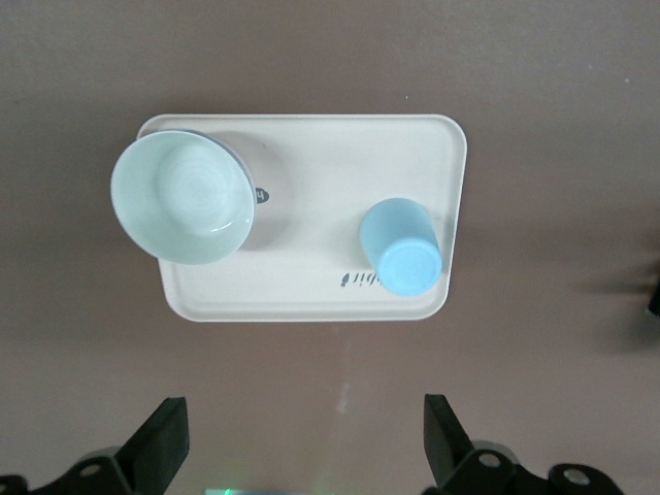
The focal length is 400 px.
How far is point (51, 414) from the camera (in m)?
0.504
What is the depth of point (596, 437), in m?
0.545
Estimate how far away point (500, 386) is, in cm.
50.3
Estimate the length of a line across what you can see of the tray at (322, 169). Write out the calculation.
Physical size: about 22.0 cm
Opposite edges: (302, 116), (302, 320)
Size in the image = 320 - 116 = 204 px
